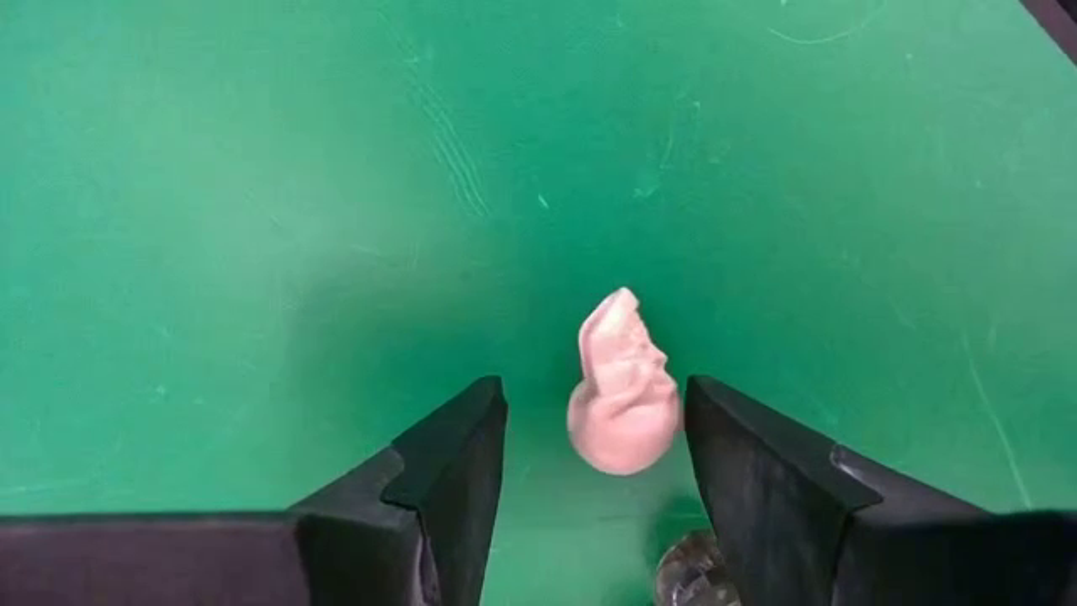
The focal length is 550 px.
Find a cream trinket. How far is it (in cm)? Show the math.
Location: (623, 386)
Opposite edges: (581, 324), (651, 464)
Size in the image = √((651 − 581)² + (464 − 324)²) = 157 px
True size ≈ 3.1 cm
Distance from the camera = focal length × true size / size in the image = 550 × 3.1 / 157 = 10.9 cm
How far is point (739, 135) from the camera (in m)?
0.121
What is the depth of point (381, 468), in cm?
6.9
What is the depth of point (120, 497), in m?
0.124
